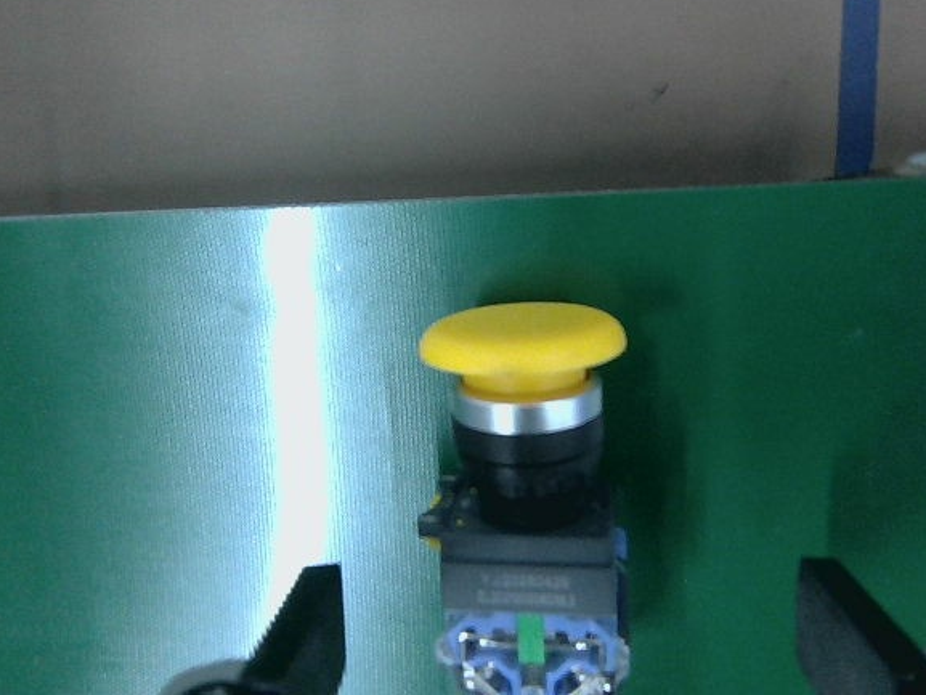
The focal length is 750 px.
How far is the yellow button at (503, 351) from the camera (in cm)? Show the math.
Actual size ≈ 3.9 cm
Edge pixels: (421, 351), (621, 351)
Apparent size = 621 - 421 = 200 px
Depth = focal length × actual size / apparent size = 750 × 3.9 / 200 = 14.6 cm
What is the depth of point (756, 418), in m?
0.160
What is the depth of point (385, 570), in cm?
17.6
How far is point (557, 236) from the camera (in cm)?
16.0
